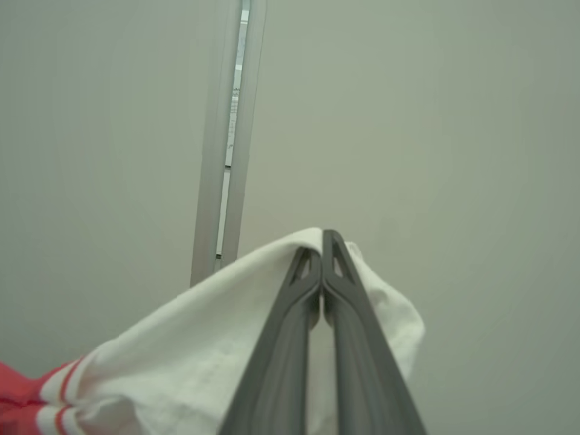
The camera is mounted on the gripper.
Say the depth of the spot at (447, 207).
A: 1478 mm B: 421 mm C: 225 mm D: 789 mm
-> B
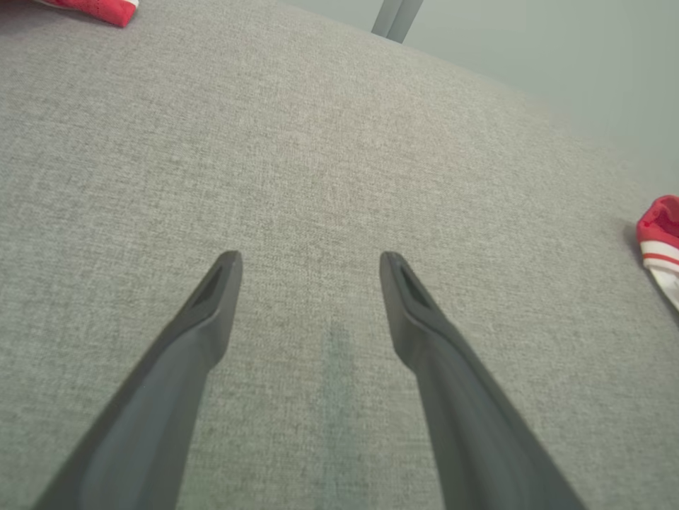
Say the depth of the spot at (21, 389).
A: 166 mm B: 82 mm C: 336 mm D: 41 mm
-> B
